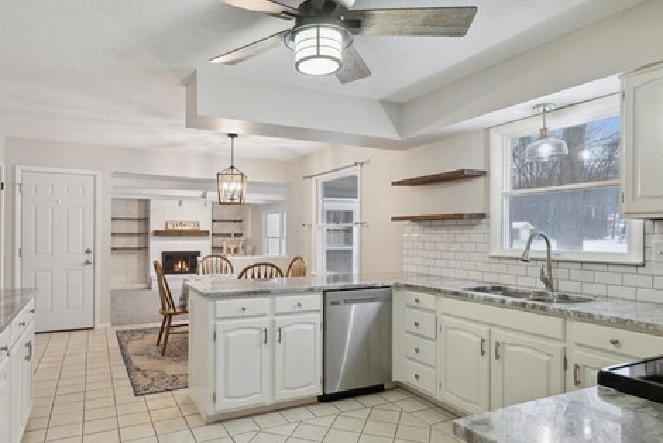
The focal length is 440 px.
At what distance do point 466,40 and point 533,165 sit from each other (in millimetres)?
1153

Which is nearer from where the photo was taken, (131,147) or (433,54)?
(433,54)

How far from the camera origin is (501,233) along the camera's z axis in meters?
3.54

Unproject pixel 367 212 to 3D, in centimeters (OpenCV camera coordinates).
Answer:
(40, -10, 508)

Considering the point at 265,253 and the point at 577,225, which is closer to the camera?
the point at 577,225

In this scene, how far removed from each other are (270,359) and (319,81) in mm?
2090

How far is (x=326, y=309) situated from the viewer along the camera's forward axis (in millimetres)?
3215

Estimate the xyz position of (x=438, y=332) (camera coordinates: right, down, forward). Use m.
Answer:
(0.75, 0.79, 3.15)

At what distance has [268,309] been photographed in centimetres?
299

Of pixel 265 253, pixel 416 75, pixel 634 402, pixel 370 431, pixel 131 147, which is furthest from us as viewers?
pixel 265 253

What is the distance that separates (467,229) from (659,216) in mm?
1539

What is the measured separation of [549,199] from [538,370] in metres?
1.31

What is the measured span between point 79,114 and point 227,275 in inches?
93.4

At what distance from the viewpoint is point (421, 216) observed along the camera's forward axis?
12.9 feet

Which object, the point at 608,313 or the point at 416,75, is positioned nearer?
the point at 608,313

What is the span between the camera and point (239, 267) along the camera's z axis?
7.65 meters

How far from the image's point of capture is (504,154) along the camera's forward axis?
3.55 metres

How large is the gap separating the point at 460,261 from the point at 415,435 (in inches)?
61.9

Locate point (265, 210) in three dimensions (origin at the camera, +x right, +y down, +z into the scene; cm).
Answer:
(-174, -27, 1130)

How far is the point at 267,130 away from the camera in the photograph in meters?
3.49

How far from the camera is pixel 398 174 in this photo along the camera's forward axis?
456 cm

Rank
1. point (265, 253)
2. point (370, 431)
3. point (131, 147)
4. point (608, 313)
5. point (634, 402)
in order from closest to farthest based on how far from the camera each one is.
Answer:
1. point (634, 402)
2. point (608, 313)
3. point (370, 431)
4. point (131, 147)
5. point (265, 253)

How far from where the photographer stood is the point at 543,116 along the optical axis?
3.17m
